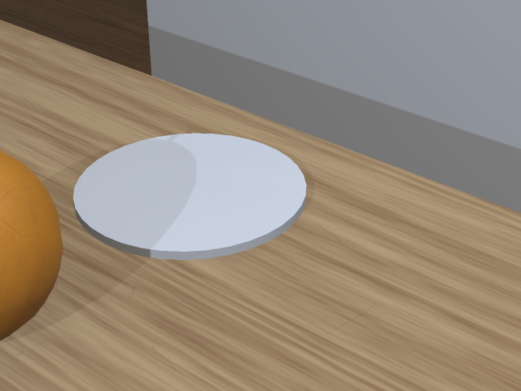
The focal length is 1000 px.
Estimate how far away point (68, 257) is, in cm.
40.1
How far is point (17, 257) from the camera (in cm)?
32.2
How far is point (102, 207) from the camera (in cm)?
42.6
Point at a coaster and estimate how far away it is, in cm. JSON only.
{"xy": [190, 196], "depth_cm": 43.2}
